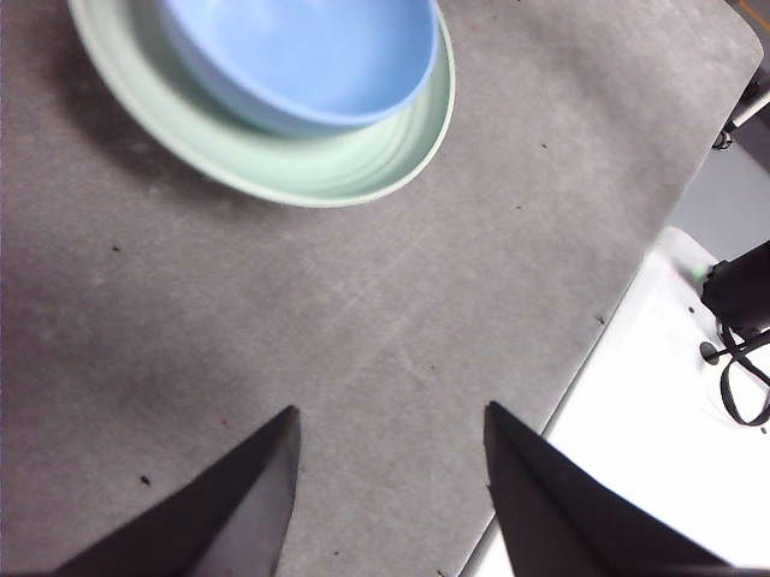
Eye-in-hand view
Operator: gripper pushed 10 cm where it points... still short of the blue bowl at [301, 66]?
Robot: Yes
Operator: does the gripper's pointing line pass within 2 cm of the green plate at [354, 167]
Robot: No
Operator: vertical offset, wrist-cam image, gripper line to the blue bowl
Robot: Up: 8.2 cm
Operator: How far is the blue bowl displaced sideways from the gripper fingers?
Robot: Left: 6.1 cm
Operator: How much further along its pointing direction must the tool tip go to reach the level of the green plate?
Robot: About 26.0 cm
